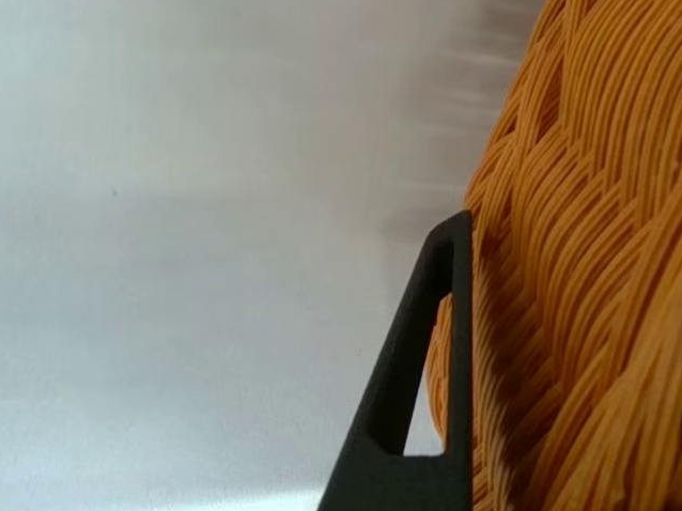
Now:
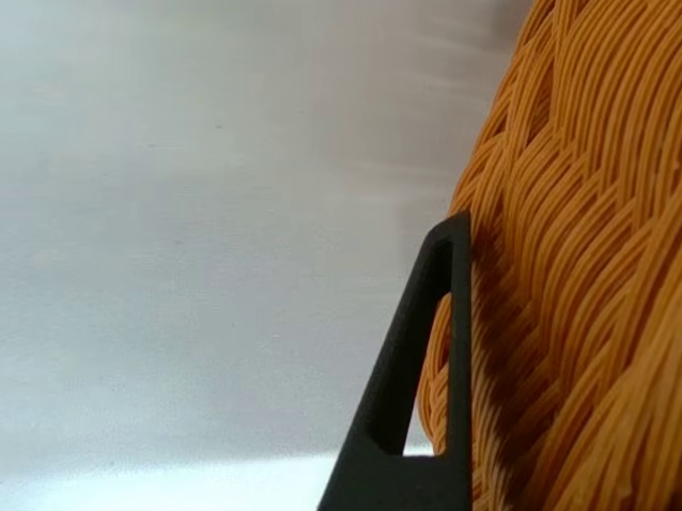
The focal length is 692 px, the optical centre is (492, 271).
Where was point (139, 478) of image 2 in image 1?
out of view
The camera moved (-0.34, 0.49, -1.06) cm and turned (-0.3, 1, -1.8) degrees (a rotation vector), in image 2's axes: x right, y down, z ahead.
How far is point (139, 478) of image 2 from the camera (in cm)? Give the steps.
Match in image 1: out of view, so can't triangulate
Depth by eye ≈ 19.6 cm
